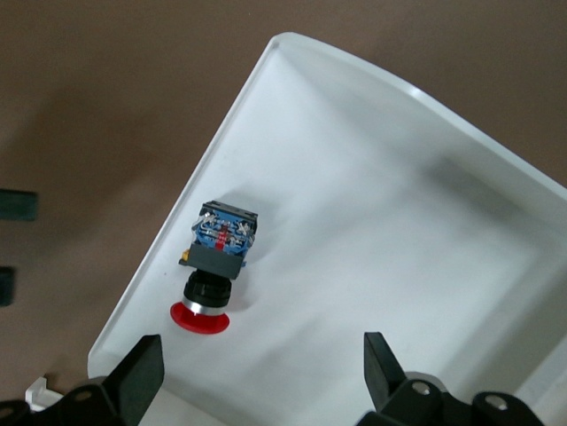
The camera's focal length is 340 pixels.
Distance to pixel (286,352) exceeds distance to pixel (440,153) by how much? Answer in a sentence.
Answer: How much farther pixel (286,352) is than pixel (440,153) from the camera: 4.2 cm.
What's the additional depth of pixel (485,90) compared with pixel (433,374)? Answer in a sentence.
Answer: The additional distance from the camera to pixel (485,90), beyond pixel (433,374), is 8.8 cm.
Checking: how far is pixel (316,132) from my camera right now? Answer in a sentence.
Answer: From where the picture was taken, pixel (316,132) is about 23.1 cm away.
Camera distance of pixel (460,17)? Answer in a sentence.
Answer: The camera's distance to pixel (460,17) comes out to 33.8 cm.
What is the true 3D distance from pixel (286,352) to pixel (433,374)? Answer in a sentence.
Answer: Measured point to point, pixel (286,352) and pixel (433,374) are 11.5 cm apart.
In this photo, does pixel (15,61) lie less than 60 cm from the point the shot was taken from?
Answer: Yes
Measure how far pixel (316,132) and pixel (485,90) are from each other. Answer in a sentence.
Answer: Pixel (316,132) and pixel (485,90) sit about 23.2 cm from each other.
